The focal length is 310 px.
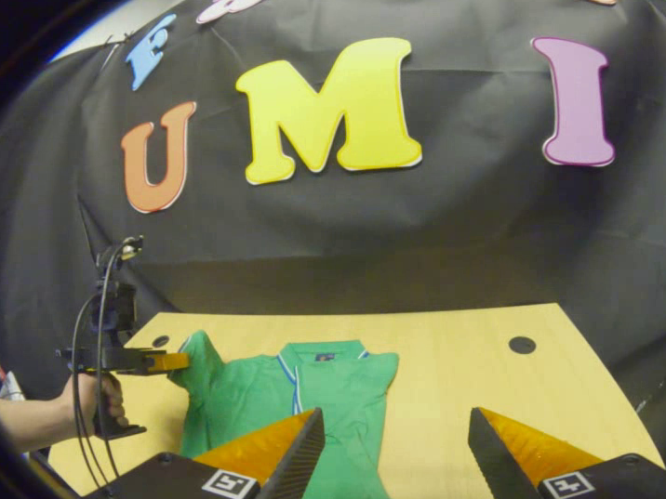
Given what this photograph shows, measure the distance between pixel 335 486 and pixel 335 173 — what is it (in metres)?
0.55

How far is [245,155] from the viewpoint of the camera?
0.57 meters

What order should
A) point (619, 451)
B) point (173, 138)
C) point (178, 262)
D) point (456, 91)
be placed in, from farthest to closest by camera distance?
point (178, 262), point (173, 138), point (456, 91), point (619, 451)

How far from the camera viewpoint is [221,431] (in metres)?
0.35

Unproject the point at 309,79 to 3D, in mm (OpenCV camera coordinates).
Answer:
(-66, -367, 482)

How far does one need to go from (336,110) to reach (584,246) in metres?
0.56

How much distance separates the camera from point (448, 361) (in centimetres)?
45.1

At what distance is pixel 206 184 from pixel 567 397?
81.7 cm

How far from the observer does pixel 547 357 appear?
390mm

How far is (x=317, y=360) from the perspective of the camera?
1.697ft

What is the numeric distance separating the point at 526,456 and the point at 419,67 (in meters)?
0.58

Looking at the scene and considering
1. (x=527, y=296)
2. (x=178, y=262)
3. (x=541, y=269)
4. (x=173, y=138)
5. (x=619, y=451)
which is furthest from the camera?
(x=178, y=262)

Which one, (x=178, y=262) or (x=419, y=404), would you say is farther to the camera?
(x=178, y=262)

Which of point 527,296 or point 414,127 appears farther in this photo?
point 527,296

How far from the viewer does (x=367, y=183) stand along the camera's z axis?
51.5 centimetres

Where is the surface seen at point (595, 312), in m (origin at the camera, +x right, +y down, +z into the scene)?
(0.569, 0.142, 0.452)

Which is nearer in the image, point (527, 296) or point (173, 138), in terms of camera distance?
point (527, 296)

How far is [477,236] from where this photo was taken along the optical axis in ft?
1.64

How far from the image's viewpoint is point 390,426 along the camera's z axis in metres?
0.34

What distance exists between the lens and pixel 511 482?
0.06 m

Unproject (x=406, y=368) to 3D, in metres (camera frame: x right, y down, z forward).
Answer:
(0.120, 0.229, 0.458)

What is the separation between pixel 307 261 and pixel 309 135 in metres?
0.28

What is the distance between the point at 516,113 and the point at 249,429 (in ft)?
2.32
